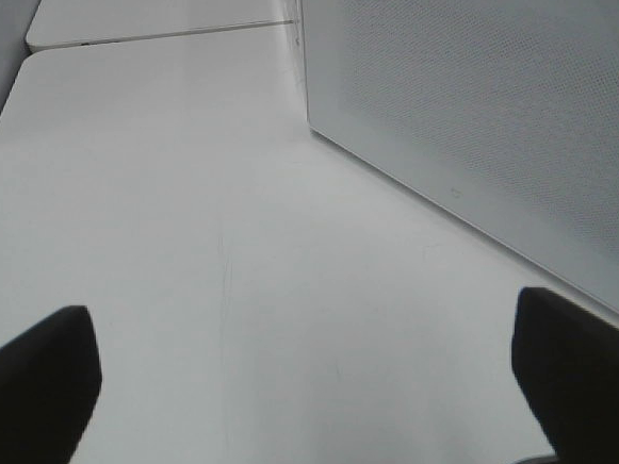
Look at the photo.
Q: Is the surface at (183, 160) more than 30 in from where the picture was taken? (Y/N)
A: N.
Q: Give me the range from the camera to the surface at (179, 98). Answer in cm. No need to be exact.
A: 59 cm.
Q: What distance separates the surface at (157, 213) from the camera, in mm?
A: 481 mm.
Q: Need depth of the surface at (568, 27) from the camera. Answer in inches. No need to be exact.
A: 11 in.
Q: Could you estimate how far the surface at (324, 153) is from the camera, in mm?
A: 512 mm.
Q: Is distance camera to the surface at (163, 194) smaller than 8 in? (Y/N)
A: N.
